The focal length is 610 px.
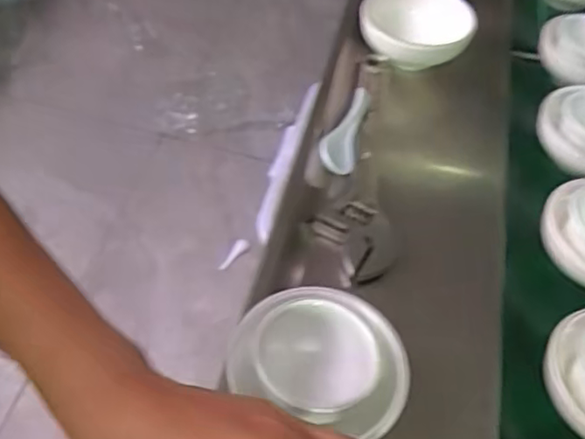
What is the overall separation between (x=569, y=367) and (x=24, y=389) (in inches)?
45.96

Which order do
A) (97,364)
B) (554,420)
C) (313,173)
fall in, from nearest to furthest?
(97,364)
(554,420)
(313,173)

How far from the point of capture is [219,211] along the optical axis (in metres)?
1.672

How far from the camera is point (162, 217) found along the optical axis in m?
1.598

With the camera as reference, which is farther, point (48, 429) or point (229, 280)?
point (229, 280)

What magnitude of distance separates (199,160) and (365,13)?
118.5cm

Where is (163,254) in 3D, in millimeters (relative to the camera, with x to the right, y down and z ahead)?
(-337, 90, 1581)

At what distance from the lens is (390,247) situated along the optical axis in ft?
1.663

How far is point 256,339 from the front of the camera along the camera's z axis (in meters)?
0.395

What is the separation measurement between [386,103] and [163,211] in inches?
39.63

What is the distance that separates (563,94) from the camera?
65.3 cm

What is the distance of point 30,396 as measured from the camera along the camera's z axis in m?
1.297

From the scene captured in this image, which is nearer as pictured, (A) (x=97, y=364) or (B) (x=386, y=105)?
(A) (x=97, y=364)

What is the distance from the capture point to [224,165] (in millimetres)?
1789

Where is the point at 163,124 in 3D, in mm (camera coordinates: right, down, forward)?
(-390, -286, 1830)

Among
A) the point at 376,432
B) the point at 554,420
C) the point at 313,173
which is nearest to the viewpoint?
the point at 376,432

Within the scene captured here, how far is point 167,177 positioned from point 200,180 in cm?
10.3

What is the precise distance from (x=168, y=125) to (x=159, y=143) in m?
0.066

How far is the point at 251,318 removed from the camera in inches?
16.01

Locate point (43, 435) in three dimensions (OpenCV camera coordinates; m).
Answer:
(-0.532, 0.462, 1.283)

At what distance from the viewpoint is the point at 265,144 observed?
1810mm

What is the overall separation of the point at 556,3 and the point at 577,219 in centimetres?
41.0

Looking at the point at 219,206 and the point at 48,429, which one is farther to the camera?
the point at 219,206
